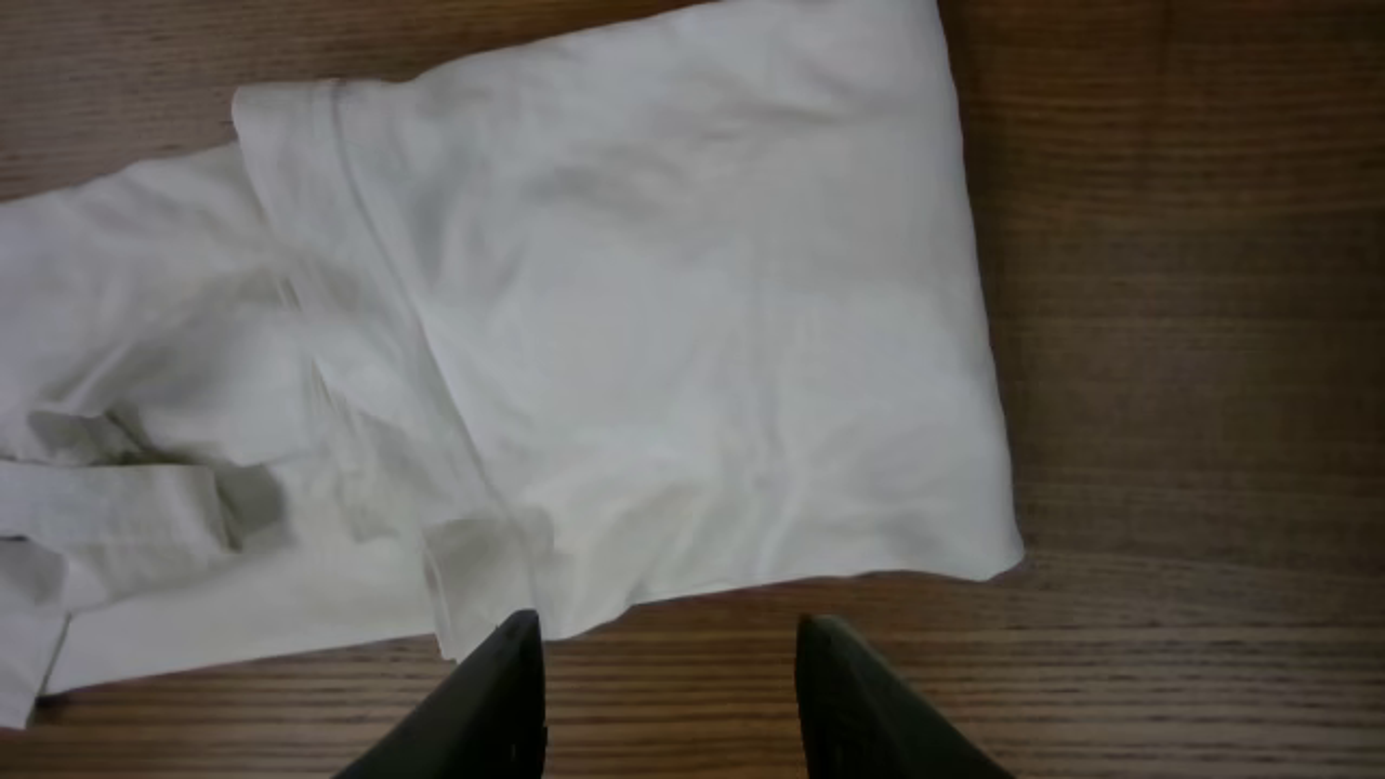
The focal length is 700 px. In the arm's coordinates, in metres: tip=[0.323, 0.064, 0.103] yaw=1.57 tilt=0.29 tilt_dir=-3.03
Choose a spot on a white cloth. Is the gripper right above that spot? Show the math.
White cloth: pixel (542, 323)
Going straight down, the gripper lands at: (700, 450)
Error right in the picture: about -0.046 m
Error up in the picture: about 0.038 m
Picture right, in the arm's axes = (cos(yaw), sin(yaw)) = (cos(1.57), sin(1.57)) = (0.001, 1.000)
Picture up, in the arm's axes = (-sin(yaw), cos(yaw)) = (-1.000, 0.001)
Move = error right * picture right + error up * picture up = -0.046 * (0.001, 1.000) + 0.038 * (-1.000, 0.001) = (-0.038, -0.046) m
Goal = tip + move = (0.323, 0.064) + (-0.038, -0.046) = (0.285, 0.018) m
Distance to move = sqrt((-0.038)^2 + (-0.046)^2) = 0.060 m
Lined up (within 0.02 m)? 0.060 >= 0.02, so no
